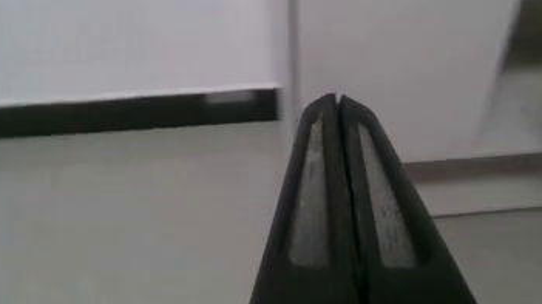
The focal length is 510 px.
farther item, the surface at (119, 70) vs the surface at (380, 16): the surface at (119, 70)
dist the surface at (99, 232) to the surface at (380, 16): 44 cm
camera range to the surface at (139, 76): 71 cm
the surface at (99, 232) depth (from camera): 65 cm
the surface at (516, 45) z-depth: 68 cm
line length the surface at (139, 76) to the surface at (511, 243): 55 cm
